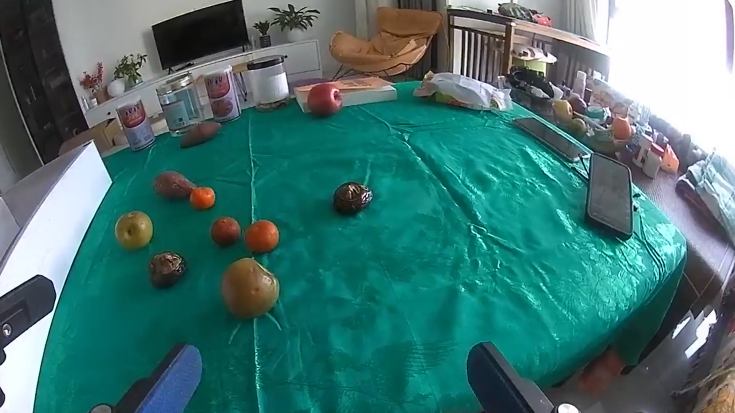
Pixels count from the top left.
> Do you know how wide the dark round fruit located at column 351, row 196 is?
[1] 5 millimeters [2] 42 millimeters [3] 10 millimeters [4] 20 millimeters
[2] 42 millimeters
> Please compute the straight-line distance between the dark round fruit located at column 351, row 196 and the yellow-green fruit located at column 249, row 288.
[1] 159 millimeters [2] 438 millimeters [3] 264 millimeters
[1] 159 millimeters
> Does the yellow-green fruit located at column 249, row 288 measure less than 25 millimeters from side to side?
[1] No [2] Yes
[1] No
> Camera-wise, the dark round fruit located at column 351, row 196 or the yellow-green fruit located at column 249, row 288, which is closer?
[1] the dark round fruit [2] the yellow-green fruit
[2] the yellow-green fruit
